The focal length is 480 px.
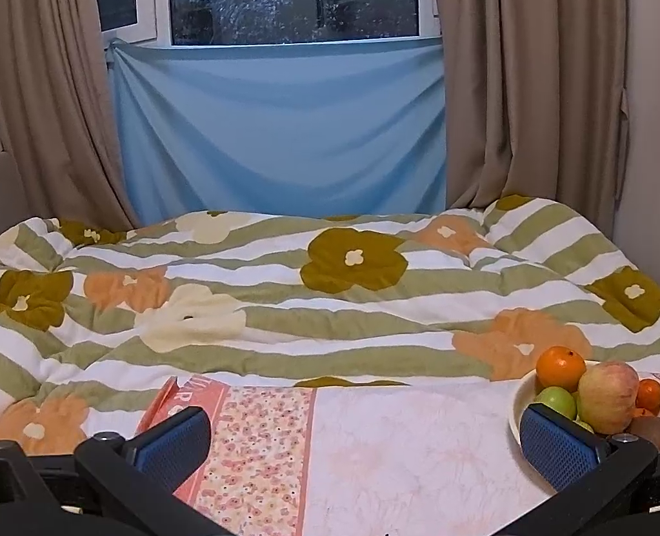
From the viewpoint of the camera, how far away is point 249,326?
0.99 m

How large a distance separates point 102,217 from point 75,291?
0.59 metres

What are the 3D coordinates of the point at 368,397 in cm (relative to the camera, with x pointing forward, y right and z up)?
(54.5, 4.3, -15.0)

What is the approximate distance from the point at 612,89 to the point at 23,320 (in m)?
1.80

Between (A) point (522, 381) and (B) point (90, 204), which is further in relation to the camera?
(B) point (90, 204)

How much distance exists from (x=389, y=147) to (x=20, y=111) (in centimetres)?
132.2

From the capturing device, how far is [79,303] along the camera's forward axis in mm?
1049

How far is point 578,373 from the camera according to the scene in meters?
0.46

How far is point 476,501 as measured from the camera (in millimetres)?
395

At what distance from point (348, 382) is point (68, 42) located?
4.435ft

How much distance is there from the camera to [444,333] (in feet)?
3.08

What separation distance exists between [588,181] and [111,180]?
1656 millimetres

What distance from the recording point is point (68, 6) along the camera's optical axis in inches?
47.61

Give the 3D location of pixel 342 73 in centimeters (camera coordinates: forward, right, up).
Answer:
(153.2, 3.5, 65.6)

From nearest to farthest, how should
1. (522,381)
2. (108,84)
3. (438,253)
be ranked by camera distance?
(522,381), (438,253), (108,84)

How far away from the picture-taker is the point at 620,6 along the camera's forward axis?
3.890 ft

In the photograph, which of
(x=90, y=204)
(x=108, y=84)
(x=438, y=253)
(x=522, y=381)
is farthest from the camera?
(x=90, y=204)

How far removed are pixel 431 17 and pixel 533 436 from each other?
1630mm

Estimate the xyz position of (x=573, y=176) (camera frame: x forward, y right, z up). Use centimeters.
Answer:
(148.1, 82.3, 32.7)

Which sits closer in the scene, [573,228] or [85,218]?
[573,228]

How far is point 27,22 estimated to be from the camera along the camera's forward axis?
121.0 centimetres

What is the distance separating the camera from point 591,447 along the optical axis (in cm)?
9.3

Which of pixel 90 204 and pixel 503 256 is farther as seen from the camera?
pixel 90 204
